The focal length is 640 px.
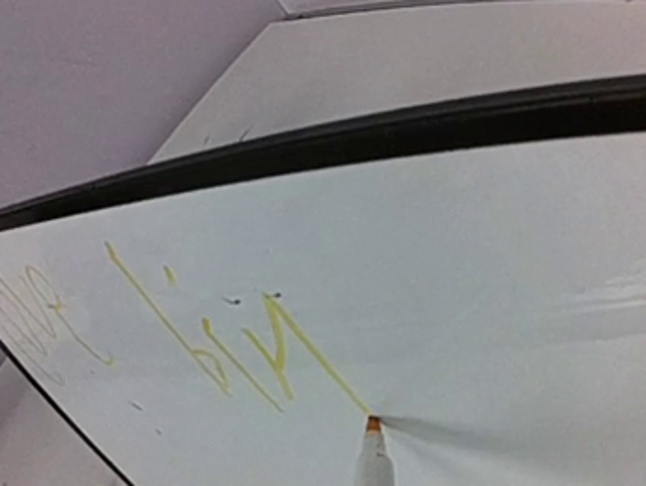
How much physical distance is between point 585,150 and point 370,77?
0.504 metres

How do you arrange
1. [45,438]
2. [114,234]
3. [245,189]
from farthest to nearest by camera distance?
[45,438]
[114,234]
[245,189]

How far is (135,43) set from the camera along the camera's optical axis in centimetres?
70.7

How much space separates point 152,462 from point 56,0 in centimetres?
57.2

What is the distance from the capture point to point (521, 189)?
82 millimetres

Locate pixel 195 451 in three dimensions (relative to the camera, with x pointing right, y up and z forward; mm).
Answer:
(-46, -72, 215)

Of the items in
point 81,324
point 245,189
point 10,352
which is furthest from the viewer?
point 10,352

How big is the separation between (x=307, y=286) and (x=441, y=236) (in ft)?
0.110

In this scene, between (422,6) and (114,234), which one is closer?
(114,234)

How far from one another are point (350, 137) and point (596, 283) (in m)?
0.041

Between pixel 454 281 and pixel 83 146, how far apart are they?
2.205ft

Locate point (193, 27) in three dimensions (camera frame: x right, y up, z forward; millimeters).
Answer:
(-160, 264, 750)

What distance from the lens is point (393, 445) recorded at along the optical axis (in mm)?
144

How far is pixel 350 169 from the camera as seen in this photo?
3.76 inches

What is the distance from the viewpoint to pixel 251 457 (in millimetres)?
192

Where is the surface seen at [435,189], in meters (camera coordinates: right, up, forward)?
(0.016, 0.008, 0.090)

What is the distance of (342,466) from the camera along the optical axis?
164mm

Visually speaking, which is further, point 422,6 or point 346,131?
point 422,6

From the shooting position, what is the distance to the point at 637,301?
83mm

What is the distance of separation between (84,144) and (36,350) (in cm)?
51.0

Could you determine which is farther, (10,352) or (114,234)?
(10,352)

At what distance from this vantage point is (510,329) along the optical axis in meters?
0.099

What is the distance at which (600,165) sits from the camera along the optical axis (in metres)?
0.073
